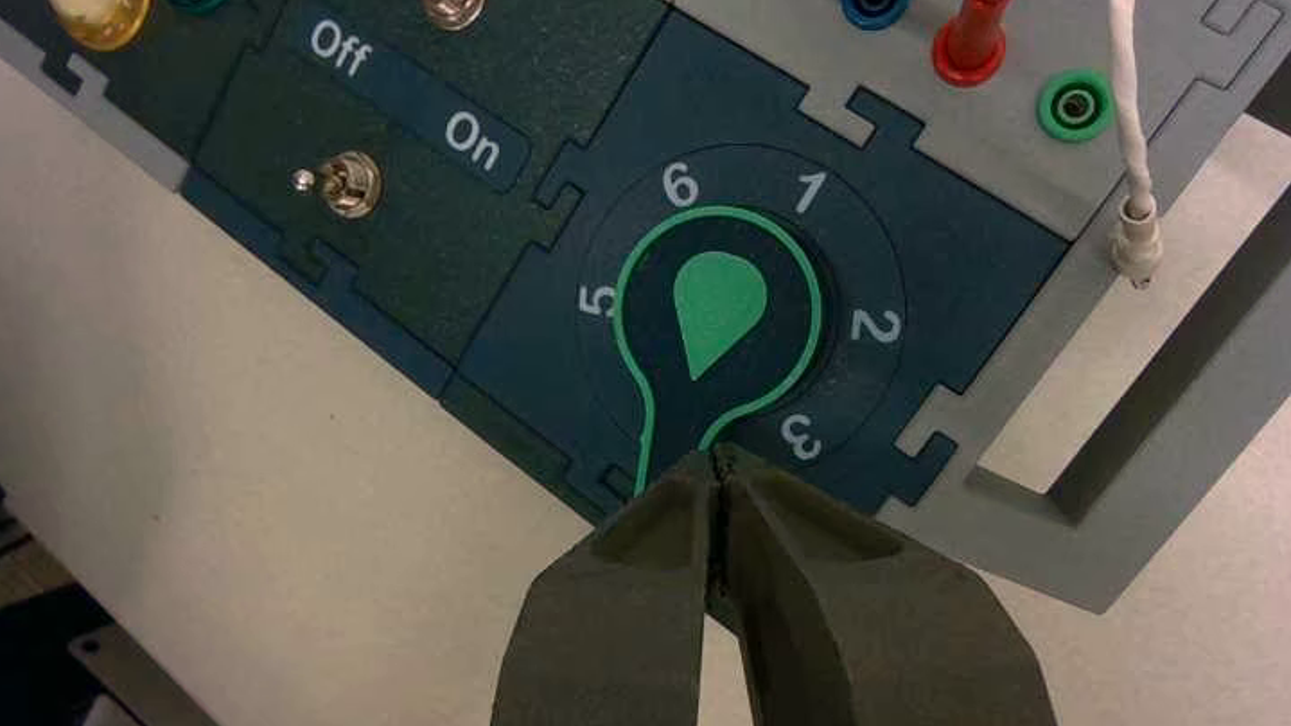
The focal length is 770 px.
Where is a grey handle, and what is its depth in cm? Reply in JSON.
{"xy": [1250, 293], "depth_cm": 14.6}
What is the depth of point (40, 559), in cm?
46.1
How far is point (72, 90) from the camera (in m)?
0.22
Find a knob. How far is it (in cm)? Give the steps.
Pixel: (713, 313)
Opposite edges: (621, 356), (821, 329)
Span in the image = sqrt((821 - 621)^2 + (356 - 329)^2) = 202 px
True span: about 4.0 cm
Distance = focal length * true span / span in the image = 770 * 4.0 / 202 = 15.2 cm
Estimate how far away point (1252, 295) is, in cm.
14.4
